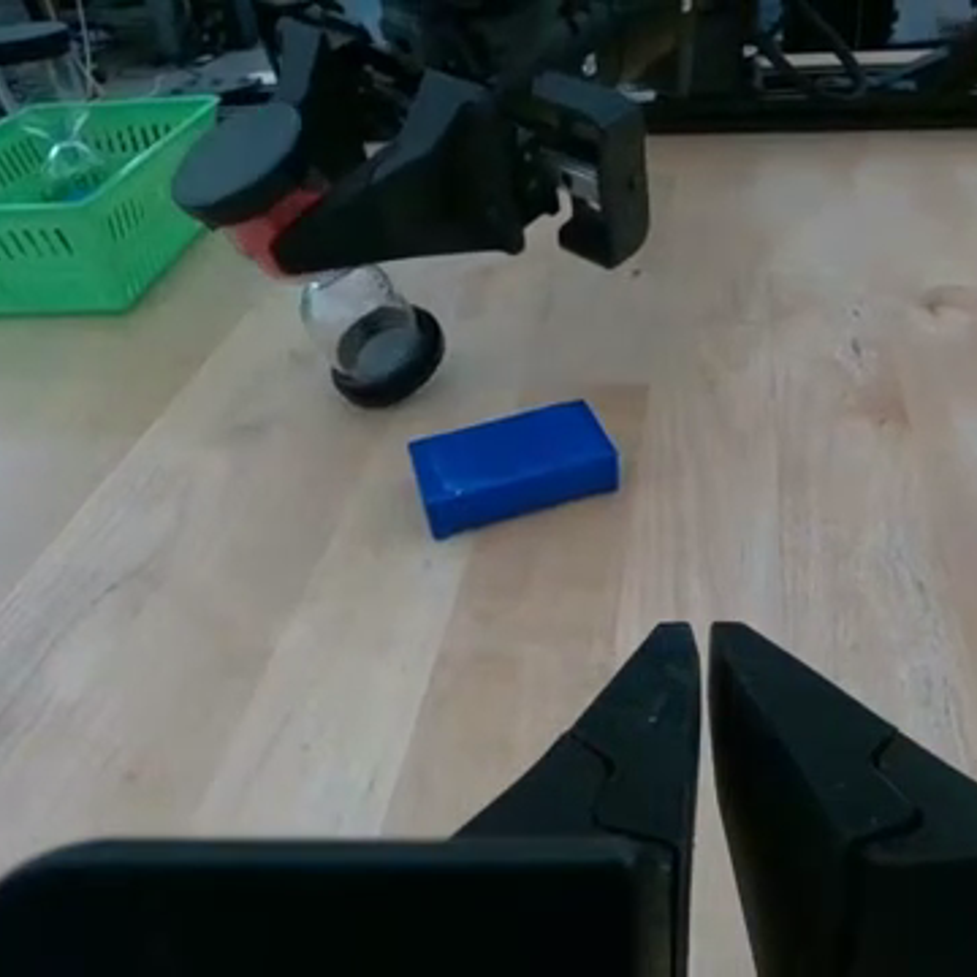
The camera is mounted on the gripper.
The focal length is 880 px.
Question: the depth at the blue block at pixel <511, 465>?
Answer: Roughly 27.4 centimeters from the viewpoint.

